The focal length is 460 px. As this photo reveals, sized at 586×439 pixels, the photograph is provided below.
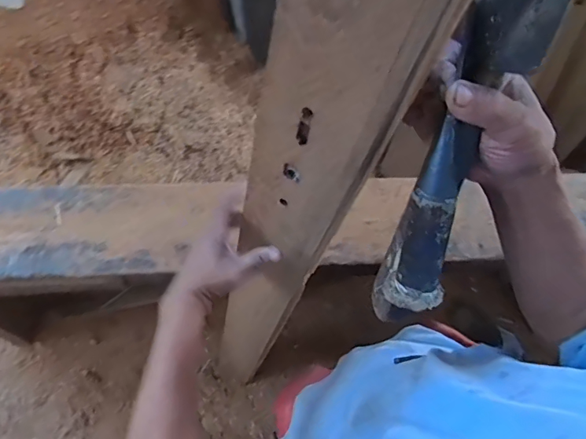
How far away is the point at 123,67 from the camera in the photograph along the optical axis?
113.5 cm

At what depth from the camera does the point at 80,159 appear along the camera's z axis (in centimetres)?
116.8

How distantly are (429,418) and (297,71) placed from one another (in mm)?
279

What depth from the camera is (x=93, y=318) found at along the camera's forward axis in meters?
1.403

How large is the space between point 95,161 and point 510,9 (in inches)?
43.88

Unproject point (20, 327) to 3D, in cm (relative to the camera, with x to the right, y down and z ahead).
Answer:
(-79.4, 31.4, 137.4)

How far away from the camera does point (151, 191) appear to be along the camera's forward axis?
35.40 inches

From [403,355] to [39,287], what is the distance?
69.7 centimetres

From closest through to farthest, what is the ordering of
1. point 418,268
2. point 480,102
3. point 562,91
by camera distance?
point 480,102, point 418,268, point 562,91

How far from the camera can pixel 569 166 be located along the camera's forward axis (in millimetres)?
1596

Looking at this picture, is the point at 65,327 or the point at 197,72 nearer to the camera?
the point at 197,72

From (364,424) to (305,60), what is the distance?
307 millimetres

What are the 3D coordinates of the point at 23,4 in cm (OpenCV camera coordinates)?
(-65.5, -52.4, 109.8)

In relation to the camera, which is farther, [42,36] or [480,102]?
[42,36]

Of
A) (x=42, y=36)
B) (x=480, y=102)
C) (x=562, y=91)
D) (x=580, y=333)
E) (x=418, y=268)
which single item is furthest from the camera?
(x=562, y=91)

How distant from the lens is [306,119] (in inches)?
15.49

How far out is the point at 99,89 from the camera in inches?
43.94

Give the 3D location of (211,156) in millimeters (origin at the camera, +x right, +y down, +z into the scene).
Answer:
(-212, -166, 1208)

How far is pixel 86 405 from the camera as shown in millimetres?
1396

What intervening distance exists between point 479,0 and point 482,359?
1.061ft

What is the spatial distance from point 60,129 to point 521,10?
1.119m

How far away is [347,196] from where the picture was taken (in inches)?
17.43

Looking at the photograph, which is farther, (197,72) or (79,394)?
(79,394)
